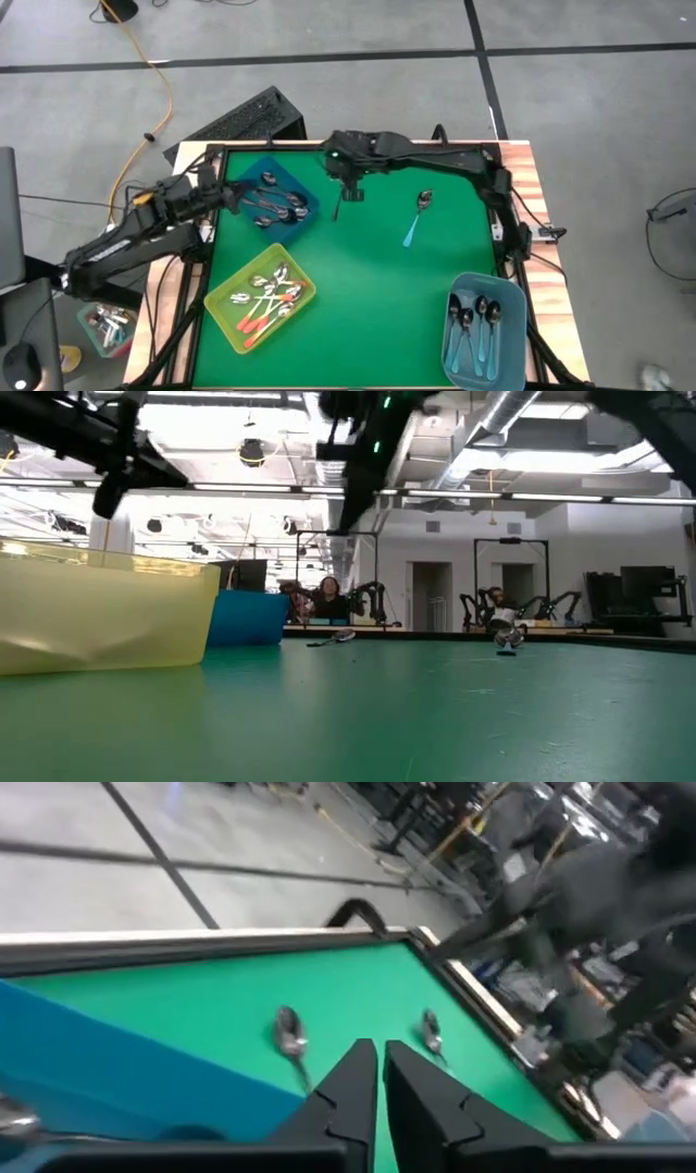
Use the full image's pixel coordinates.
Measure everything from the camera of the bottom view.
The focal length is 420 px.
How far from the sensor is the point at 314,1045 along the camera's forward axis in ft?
1.499

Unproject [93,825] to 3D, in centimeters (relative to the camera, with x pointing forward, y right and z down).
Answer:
(185.9, -113.9, -68.2)

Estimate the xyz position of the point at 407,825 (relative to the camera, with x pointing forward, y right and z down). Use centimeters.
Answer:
(466.4, 65.4, -167.7)

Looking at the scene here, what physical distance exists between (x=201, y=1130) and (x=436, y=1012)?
0.465m

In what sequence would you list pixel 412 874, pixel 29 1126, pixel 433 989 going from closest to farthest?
pixel 29 1126, pixel 433 989, pixel 412 874

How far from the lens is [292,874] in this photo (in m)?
2.752

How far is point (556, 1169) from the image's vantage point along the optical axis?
0.036 metres

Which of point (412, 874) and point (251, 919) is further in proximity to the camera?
point (412, 874)

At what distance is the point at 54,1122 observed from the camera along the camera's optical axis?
0.253 m

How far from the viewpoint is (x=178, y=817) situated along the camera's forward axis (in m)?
2.382

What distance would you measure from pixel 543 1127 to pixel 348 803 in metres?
4.944

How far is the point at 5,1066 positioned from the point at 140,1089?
0.256 ft

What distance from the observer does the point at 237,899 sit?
2.157m

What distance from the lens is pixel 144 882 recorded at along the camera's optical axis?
1.792 meters

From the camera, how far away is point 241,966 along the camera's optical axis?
0.475 metres

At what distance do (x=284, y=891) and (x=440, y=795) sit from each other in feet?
6.136

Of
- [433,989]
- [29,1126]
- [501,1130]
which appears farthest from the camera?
[433,989]

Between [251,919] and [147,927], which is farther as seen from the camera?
[251,919]

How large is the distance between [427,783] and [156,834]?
2.412 meters

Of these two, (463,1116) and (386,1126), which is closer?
(463,1116)

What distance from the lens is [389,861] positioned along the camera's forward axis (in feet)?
14.110

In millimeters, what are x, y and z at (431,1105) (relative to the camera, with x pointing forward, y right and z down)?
(70, 14, 21)

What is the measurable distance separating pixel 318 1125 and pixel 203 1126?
27.9cm
